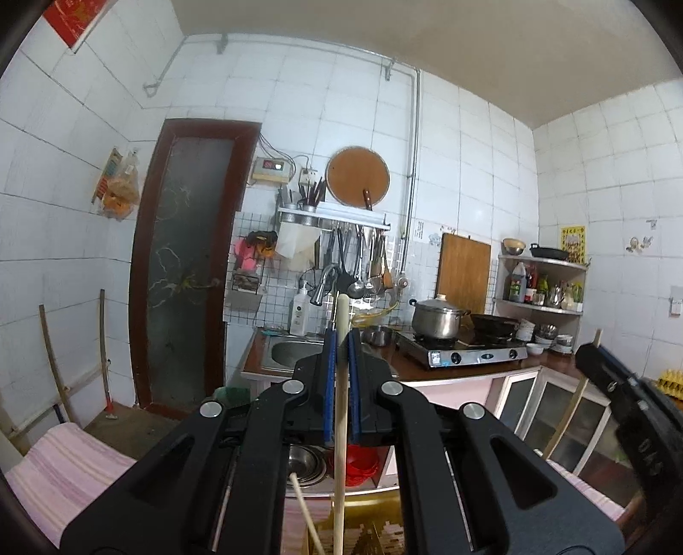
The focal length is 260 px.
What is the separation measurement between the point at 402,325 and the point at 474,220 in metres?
0.887

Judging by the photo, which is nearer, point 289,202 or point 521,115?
point 289,202

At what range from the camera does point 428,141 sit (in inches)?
60.43

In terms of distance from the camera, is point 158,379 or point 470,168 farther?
point 470,168

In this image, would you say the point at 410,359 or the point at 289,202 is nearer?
the point at 410,359

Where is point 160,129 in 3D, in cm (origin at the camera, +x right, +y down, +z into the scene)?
(-111.3, -87.6, 116.5)

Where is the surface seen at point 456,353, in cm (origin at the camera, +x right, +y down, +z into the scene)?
(51.4, 36.0, 105.6)

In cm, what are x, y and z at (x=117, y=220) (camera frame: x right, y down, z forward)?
(-135.0, -31.2, 114.2)

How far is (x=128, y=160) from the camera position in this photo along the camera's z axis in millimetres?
1089

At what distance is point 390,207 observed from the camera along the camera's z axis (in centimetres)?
148.8

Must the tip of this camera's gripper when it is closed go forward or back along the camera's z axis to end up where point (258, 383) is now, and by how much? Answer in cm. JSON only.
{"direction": "forward", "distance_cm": 76.4}

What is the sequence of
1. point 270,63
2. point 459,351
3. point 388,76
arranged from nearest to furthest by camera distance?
point 459,351
point 270,63
point 388,76

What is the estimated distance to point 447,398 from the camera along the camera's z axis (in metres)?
1.034

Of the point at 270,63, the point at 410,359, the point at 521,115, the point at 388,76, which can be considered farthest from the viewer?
the point at 521,115

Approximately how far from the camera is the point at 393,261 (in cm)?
148.2

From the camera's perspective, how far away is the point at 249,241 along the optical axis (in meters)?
1.273

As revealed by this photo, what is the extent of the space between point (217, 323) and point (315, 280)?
60.2 cm

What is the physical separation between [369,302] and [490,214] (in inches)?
43.97

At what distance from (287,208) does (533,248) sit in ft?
5.397

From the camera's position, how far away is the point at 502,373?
1039 millimetres

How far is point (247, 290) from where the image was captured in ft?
3.797

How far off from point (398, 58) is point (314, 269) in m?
1.648

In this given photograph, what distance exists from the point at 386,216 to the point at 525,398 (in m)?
1.376

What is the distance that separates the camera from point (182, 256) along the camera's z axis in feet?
4.184

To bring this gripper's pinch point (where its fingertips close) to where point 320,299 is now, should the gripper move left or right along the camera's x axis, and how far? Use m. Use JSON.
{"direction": "left", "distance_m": 0.103}

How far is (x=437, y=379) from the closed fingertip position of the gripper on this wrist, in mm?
981

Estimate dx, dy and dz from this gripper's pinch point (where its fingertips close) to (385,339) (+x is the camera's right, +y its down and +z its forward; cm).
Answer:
(23.7, 32.9, 125.1)
